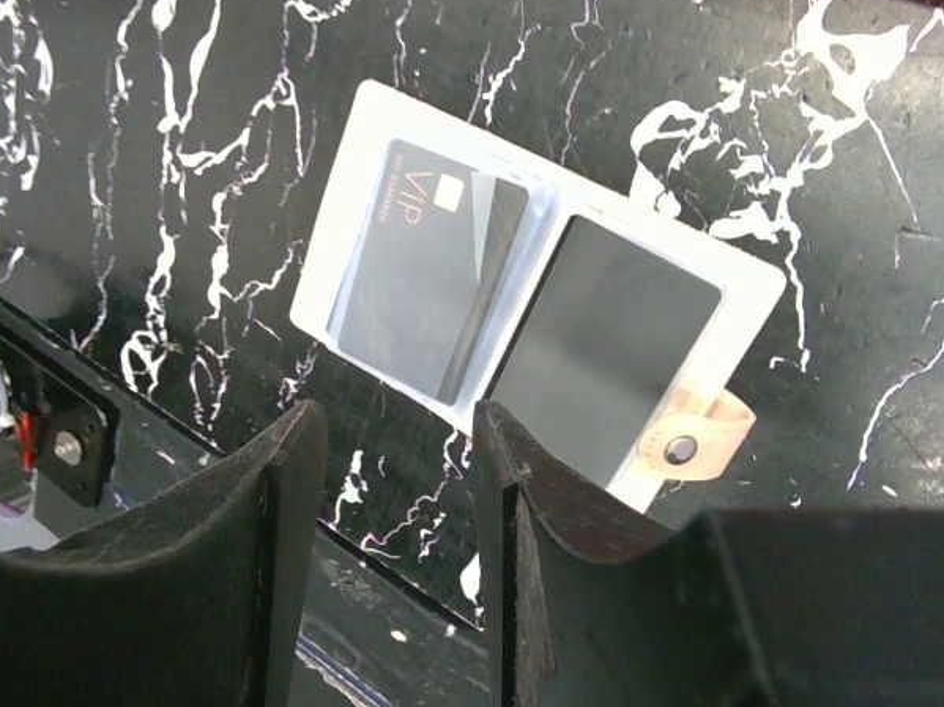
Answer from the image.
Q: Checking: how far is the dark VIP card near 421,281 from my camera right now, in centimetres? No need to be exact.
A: Around 26 cm
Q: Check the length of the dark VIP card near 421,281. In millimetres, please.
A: Around 87 mm
